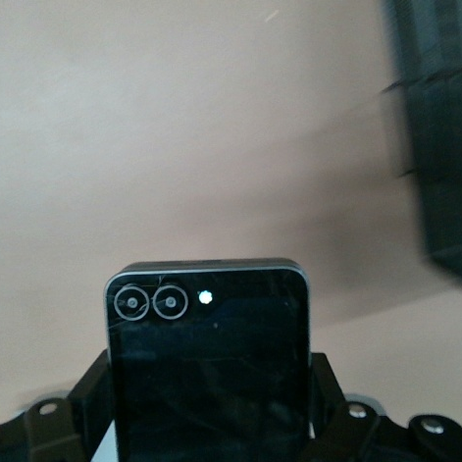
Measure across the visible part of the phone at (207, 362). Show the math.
True size ≈ 7.6 cm
Edge pixels: (110, 365), (310, 359)
Apparent size = √((310 - 110)² + (365 - 359)²) = 200 px
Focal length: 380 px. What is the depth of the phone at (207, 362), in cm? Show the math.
Distance = focal length · true size / apparent size = 380 · 7.6 / 200 = 14.4 cm
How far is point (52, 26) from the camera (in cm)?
34.4
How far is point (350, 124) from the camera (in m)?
0.38
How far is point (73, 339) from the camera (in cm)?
41.4
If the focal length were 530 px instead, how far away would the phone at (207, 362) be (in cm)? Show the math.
Distance = focal length · true size / apparent size = 530 · 7.6 / 200 = 20.1 cm
